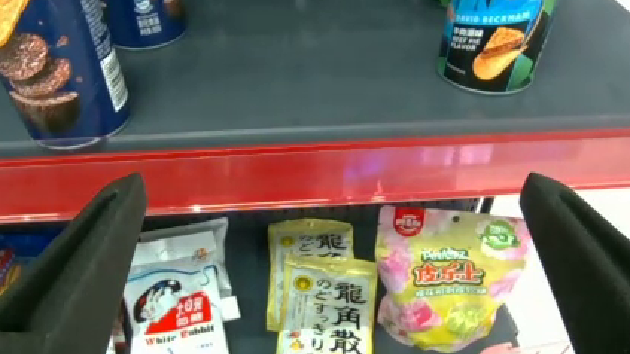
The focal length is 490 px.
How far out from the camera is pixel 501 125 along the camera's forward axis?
32.4 centimetres

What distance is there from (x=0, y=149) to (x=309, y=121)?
0.19m

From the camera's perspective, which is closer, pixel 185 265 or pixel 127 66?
pixel 127 66

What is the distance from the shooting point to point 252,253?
0.76m

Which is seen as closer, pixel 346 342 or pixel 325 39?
pixel 325 39

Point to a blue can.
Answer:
(42, 29)

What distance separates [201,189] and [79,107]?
84 millimetres

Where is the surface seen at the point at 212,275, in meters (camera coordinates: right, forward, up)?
(-0.145, 0.678, -0.139)

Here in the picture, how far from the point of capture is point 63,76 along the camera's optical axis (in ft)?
0.86

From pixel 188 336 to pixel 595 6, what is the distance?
0.57 meters

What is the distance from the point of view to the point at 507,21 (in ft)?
1.03

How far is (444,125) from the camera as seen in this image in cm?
31.9

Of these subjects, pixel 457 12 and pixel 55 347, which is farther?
pixel 457 12

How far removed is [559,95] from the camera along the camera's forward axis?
0.35m

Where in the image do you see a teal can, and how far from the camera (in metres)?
[496,14], 0.312 metres

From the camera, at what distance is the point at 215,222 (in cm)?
73.9

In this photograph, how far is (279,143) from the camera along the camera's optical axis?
304mm

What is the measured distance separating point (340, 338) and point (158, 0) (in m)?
0.47

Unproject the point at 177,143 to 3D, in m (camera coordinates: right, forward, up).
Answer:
(-0.084, 0.301, 0.020)
